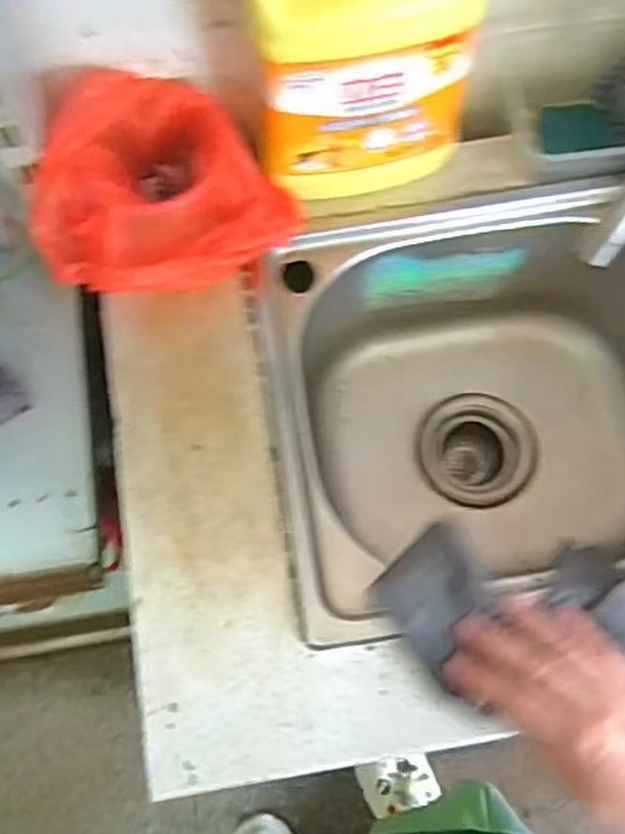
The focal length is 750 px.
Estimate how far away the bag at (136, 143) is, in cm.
55.6
